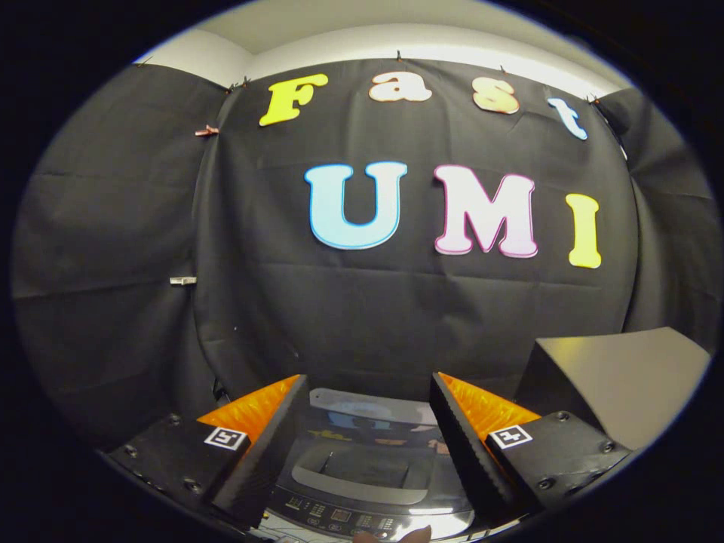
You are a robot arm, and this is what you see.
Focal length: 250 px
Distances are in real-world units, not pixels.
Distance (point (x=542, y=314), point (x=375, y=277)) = 59.0 centimeters.
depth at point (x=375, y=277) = 76.0 centimeters.
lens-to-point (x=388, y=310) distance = 75.6 centimeters.
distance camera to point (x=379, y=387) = 76.5 centimeters.
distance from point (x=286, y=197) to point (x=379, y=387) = 81.8 centimeters.
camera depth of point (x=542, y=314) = 65.9 centimeters.
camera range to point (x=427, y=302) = 73.5 centimeters.
